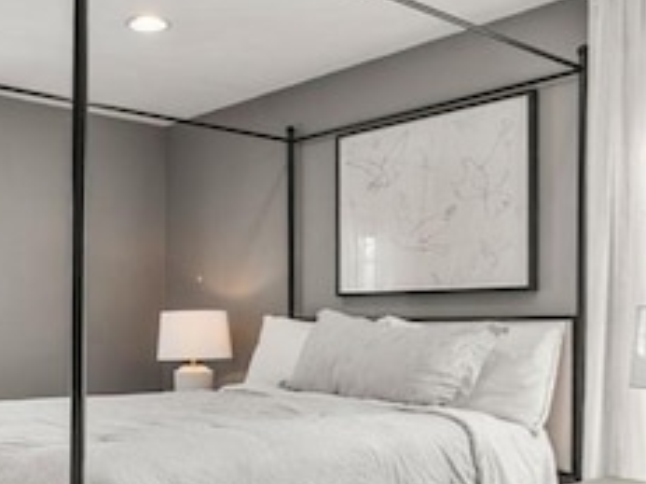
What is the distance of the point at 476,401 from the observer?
3060 mm

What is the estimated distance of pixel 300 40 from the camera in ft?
12.6

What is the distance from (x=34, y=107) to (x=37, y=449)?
3.02 meters

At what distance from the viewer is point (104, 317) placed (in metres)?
4.91

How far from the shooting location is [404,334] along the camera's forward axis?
325cm

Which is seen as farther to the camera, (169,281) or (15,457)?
(169,281)

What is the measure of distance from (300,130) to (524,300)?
5.26ft

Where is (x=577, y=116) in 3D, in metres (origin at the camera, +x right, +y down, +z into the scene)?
(0.94, -0.46, 3.31)

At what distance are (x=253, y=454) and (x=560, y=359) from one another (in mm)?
1471

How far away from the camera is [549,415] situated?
3.17 m

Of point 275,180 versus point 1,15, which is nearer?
point 1,15

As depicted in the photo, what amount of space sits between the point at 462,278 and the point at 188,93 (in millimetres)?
1943

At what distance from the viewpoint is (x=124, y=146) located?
510cm

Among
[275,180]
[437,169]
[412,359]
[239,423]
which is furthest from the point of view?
[275,180]

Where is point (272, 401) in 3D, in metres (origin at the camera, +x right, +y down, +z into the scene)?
(-0.20, 0.60, 3.10)

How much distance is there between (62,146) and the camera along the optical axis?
471cm

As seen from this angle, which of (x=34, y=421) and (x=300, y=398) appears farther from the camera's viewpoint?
(x=300, y=398)

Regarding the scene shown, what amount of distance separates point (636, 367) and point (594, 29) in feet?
4.27

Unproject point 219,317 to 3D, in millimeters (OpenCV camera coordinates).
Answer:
(-563, 409, 4421)

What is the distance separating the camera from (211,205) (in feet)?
16.2

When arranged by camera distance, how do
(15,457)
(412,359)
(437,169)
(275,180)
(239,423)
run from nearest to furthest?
1. (15,457)
2. (239,423)
3. (412,359)
4. (437,169)
5. (275,180)

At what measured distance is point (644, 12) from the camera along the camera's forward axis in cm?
307

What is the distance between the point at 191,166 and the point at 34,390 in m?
1.62
